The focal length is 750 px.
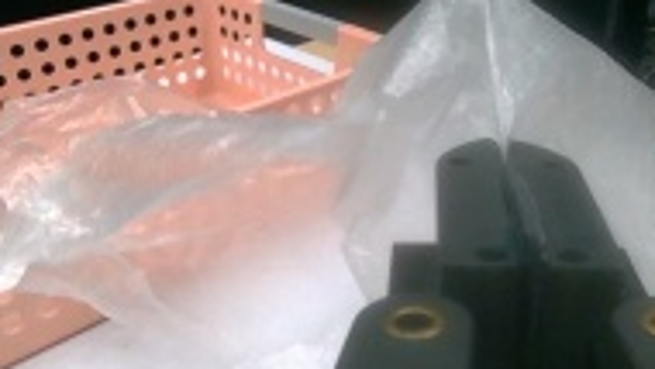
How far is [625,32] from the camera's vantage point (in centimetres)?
181.9

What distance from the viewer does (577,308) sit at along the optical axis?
0.08m

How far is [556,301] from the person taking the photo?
7.6 cm

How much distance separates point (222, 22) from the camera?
563mm

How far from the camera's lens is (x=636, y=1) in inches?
71.07

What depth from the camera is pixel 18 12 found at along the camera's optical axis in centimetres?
122.3

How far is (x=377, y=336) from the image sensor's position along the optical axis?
2.76 inches

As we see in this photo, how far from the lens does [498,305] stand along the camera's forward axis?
0.08m

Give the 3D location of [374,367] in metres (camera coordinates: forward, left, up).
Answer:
(0.066, -0.004, -0.016)

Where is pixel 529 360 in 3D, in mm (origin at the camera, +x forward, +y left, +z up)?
(81, -22, -20)

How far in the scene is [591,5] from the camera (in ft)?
5.46
